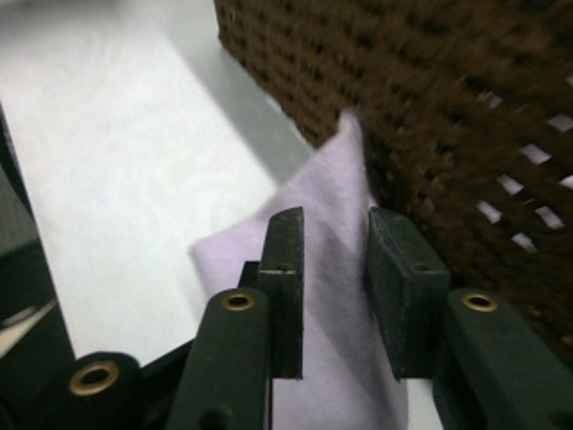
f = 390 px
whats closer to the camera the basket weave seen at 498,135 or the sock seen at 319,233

the basket weave

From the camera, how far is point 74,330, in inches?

6.3 in

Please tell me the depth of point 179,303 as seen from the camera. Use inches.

6.4 in

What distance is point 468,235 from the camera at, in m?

0.124 m

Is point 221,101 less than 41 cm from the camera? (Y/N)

Y

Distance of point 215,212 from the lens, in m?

0.188 m

